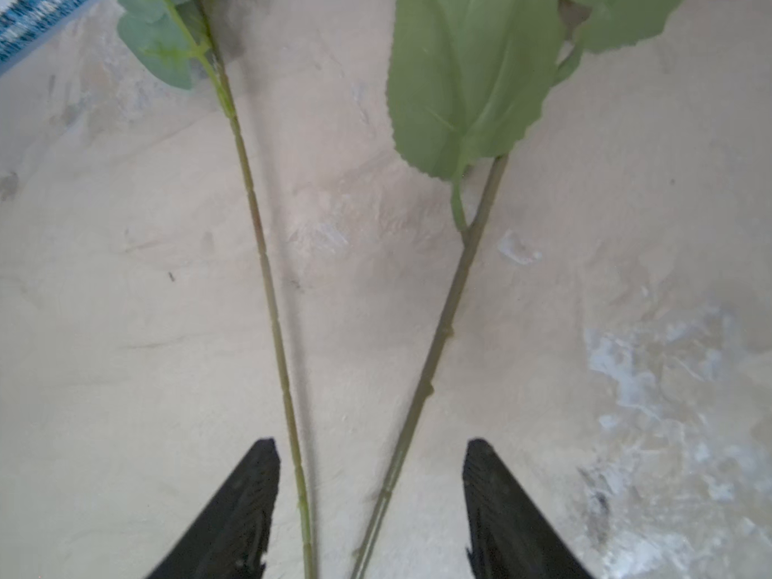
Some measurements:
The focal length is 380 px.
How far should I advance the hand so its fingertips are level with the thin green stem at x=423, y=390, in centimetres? around 3.8 cm
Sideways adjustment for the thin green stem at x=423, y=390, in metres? 0.020 m right
